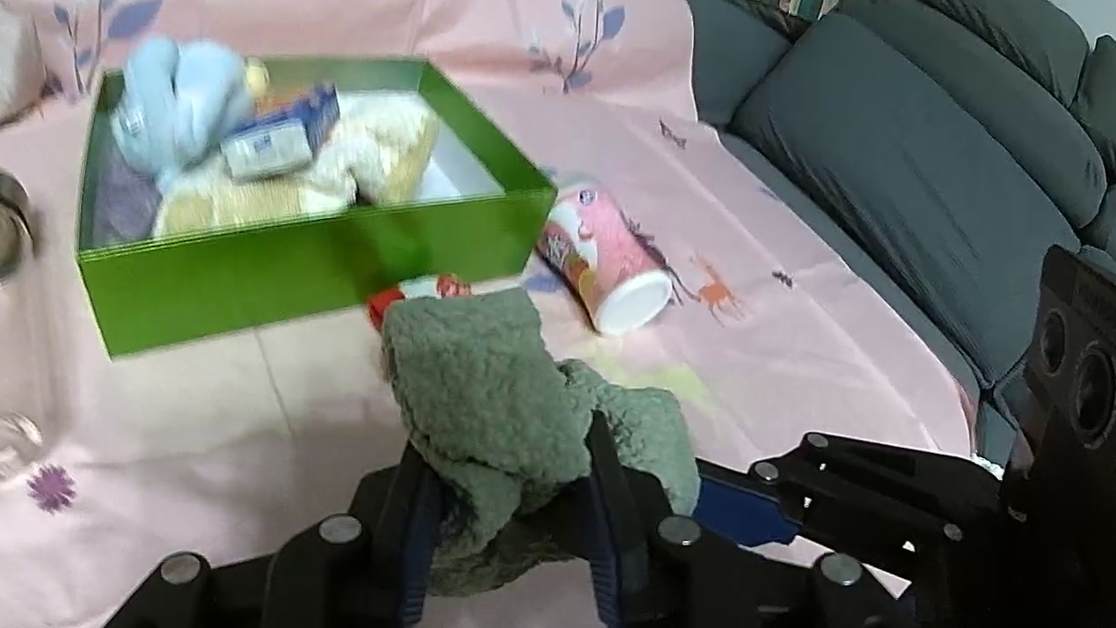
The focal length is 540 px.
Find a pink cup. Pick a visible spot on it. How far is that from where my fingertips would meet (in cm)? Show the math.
Where the fingertips would meet: at (515, 433), depth ≈ 13.1 cm
Pink cup: at (608, 255), depth ≈ 33.0 cm
Ahead = object depth - fingertip depth = 33.0 - 13.1 = 19.9 cm
Right of the fingertips ≈ 5.7 cm
Down from the fingertips ≈ -5.8 cm
Distance = √(ahead² + right² + down²) = √(19.9² + 5.7² + (-5.8)²) = 21.5 cm
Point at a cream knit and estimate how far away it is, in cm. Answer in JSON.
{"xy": [357, 149], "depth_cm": 28.5}
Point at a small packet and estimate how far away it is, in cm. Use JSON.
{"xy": [278, 141], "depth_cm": 24.8}
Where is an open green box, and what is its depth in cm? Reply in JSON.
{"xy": [304, 264], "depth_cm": 24.7}
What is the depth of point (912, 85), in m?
0.71
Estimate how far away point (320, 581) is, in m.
0.06
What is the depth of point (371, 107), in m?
0.31
